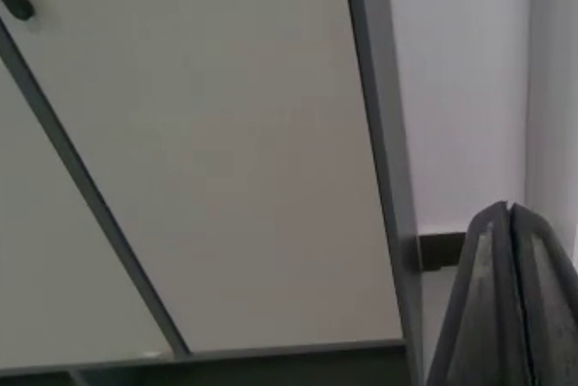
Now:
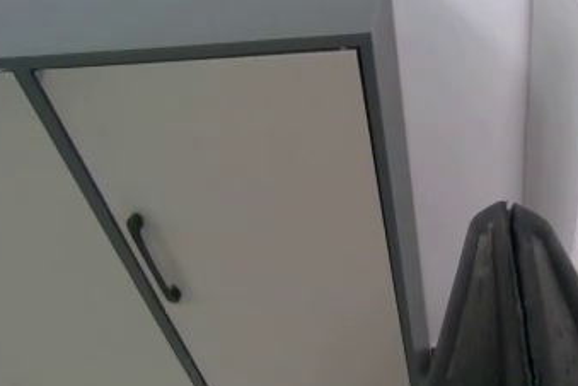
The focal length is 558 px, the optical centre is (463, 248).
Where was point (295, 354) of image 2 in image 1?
[222, 147]
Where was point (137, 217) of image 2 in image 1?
out of view
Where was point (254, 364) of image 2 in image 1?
[167, 165]
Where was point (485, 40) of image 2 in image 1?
out of view
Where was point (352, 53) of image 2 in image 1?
out of view
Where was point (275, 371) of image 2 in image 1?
[197, 178]
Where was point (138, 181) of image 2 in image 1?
out of view
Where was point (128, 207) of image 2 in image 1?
out of view
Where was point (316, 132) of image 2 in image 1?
out of view
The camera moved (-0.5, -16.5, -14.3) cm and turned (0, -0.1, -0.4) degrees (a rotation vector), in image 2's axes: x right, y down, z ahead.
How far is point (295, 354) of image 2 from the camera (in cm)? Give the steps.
In image 1: (222, 147)
Lens distortion: small
With the camera's turn undone = (222, 147) rotated by (0, 0.1, 0.4) degrees = (224, 145)
Disparity in y = 145 - 354 = -209 px
Pixels from centre = 145 - 248 = -103 px
Depth = (focal length * move down - pixels from centre * move ahead) / disparity = (558 * (-16.5) - (-103) * (-14.3)) / (-209) = (-9207 - 1472.9) / (-209) = -10679.9 / (-209) = 51.1 cm
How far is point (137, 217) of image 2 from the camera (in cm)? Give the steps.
In image 1: out of view, so can't triangulate
Depth: about 41.0 cm
